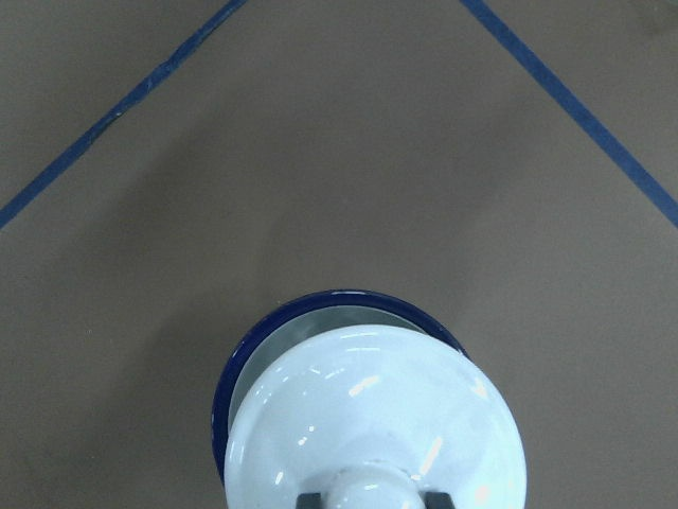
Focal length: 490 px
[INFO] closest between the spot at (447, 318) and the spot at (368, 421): the spot at (368, 421)
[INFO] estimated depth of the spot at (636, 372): 272mm
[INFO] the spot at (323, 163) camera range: 294mm
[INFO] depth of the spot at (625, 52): 280mm
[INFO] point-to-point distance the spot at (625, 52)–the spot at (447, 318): 183mm
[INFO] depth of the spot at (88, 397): 301mm
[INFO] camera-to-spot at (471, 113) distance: 287mm
